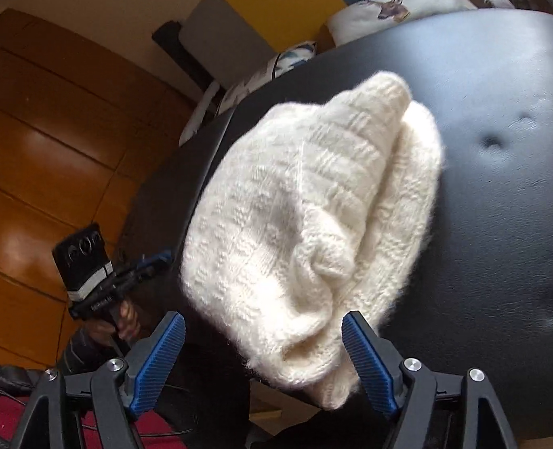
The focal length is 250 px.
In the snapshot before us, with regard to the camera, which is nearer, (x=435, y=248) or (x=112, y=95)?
(x=435, y=248)

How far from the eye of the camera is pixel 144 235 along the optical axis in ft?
2.336

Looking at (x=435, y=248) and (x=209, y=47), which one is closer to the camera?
(x=435, y=248)

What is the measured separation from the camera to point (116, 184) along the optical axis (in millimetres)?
1173

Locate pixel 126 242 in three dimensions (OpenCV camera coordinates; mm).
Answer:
(-626, 63, 910)

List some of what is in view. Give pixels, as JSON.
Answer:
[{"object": "cream knitted sweater", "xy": [308, 212]}, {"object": "deer cushion", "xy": [401, 3]}, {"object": "black padded table", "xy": [510, 204]}]

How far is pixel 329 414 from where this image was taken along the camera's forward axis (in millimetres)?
159

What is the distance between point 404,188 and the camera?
170 mm

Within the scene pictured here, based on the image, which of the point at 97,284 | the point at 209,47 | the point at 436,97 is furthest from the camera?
the point at 209,47

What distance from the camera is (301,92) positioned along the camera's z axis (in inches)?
15.85

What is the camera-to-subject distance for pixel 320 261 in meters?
0.139

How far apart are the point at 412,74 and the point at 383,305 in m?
0.279

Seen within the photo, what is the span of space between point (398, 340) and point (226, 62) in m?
1.251

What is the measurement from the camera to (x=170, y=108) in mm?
1499

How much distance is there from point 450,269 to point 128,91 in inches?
70.38

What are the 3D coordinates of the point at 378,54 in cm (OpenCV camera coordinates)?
(16.2, -26.9, 30.1)

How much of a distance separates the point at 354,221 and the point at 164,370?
0.432 feet

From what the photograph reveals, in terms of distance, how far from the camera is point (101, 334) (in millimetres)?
249
